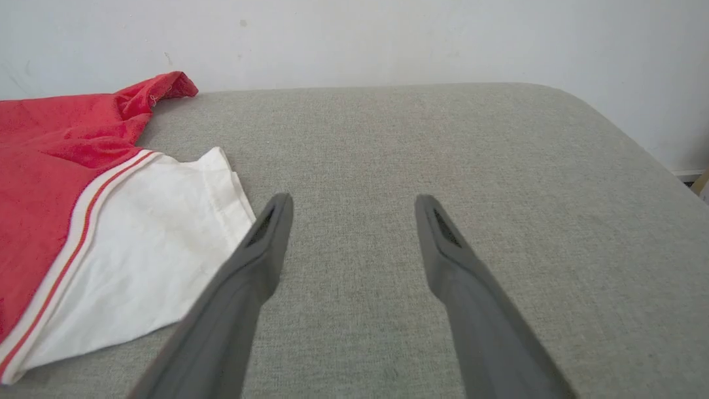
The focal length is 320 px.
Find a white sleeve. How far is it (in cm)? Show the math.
Location: (155, 267)
Opposite edges: (67, 357), (224, 153)
Size in the image = √((224 − 67)² + (357 − 153)²) = 257 px
True size ≈ 16.2 cm
Distance = focal length × true size ÷ size in the image = 320 × 16.2 ÷ 257 = 20.2 cm
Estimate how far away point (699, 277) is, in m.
0.196
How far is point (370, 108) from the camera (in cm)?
35.3
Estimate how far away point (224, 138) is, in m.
0.293
